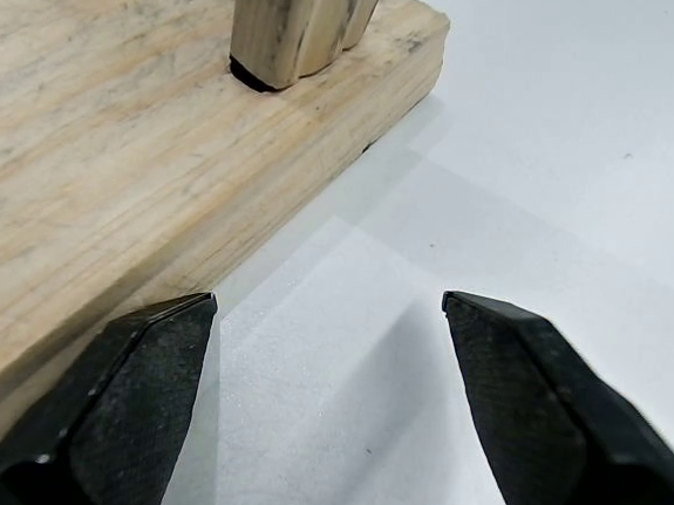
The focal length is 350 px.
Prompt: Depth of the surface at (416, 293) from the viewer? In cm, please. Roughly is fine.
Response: Around 12 cm.

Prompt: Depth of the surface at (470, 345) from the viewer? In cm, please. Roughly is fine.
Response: Around 8 cm.

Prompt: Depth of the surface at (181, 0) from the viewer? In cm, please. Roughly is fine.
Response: Around 13 cm.

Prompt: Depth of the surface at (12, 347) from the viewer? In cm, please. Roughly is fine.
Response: Around 7 cm.

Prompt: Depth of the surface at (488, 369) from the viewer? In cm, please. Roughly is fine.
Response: Around 8 cm.

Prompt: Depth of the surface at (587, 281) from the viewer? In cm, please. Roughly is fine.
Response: Around 13 cm.

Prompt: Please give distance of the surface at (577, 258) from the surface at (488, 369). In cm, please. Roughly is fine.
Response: It's about 8 cm.

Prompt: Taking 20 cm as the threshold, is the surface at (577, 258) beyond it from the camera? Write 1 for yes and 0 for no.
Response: 0

